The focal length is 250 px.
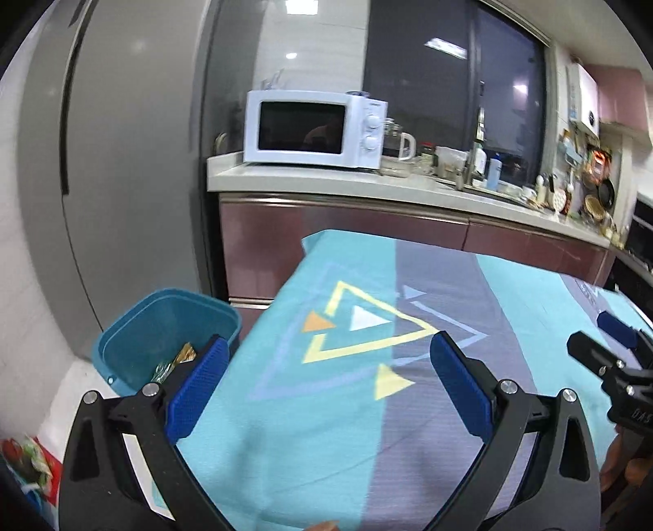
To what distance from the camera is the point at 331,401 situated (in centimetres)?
17.3

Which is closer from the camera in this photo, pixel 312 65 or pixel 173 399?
pixel 173 399

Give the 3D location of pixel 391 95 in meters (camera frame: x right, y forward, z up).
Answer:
(0.323, 1.074, 0.877)

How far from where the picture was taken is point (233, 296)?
28.74 inches

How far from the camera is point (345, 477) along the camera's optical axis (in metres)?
0.118

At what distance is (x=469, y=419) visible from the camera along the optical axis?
65 mm

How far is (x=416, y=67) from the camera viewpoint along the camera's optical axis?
99.2cm

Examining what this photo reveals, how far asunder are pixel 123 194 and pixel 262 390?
607mm

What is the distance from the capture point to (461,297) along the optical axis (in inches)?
12.75

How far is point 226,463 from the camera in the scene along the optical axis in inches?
4.51

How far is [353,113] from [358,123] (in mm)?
35

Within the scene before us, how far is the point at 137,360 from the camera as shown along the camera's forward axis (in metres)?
0.293

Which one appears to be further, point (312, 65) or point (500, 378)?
point (312, 65)

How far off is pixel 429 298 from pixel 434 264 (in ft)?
0.368

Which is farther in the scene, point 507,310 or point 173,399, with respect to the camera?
point 507,310

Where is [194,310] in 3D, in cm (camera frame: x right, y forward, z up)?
(-21.3, 35.5, -7.3)

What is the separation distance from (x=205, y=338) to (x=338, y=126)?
689 millimetres

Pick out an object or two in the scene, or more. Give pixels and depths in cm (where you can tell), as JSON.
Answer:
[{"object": "kitchen counter", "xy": [326, 179], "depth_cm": 59.6}, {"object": "white microwave", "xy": [314, 128], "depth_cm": 71.4}, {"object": "grey fridge", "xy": [121, 162]}, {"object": "colourful package", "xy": [27, 461]}, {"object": "teal trash bin", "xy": [162, 323], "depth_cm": 34.9}]
